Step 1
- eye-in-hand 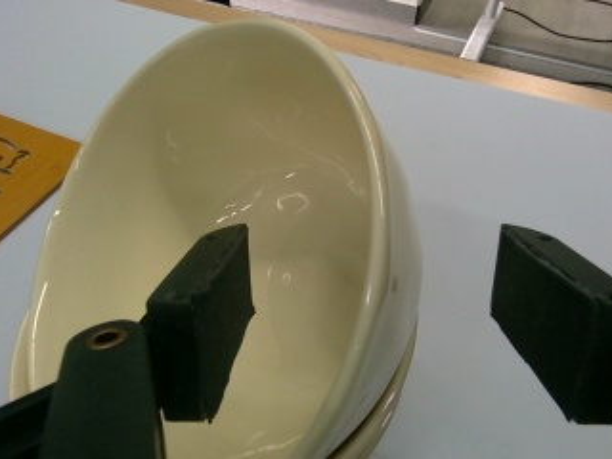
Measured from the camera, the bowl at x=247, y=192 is 0.163 m away.
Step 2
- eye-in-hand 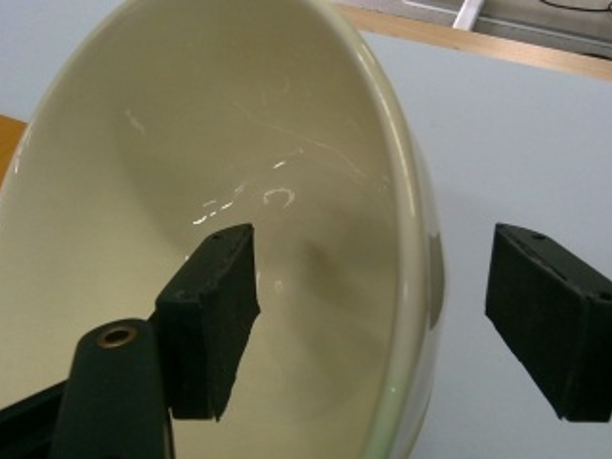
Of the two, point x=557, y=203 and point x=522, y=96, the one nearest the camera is point x=557, y=203.
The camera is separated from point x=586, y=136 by 0.261 m.
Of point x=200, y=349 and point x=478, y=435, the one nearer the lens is point x=200, y=349.
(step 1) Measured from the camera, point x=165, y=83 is 0.137 m away.
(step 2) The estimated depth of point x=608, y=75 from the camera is 0.328 m.
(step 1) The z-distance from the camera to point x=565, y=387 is 0.069 m.
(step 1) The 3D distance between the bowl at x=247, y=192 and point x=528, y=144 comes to 0.232 m.
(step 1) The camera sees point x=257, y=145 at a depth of 0.153 m.
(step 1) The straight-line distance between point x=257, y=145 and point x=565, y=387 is 0.119 m.
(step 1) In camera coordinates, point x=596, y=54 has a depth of 1.529 m.
